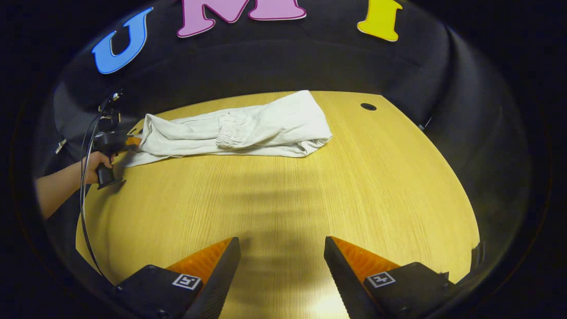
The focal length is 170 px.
[request] Quick one: point <162, 197> or point <341, 76>, which is farther out from the camera?
[reply] Point <341, 76>
[request] Pick the farther one: point <388, 146> or point <364, 256>.
[reply] Point <388, 146>
[request] What depth would a depth sensor at the camera report for point <158, 135>?
[reply] 15.5 inches
[request] Say the depth of point <286, 196>.
[reply] 10.8 inches
[request] Point <285, 155>: more than 8 inches from the lens or not?
[reply] Yes
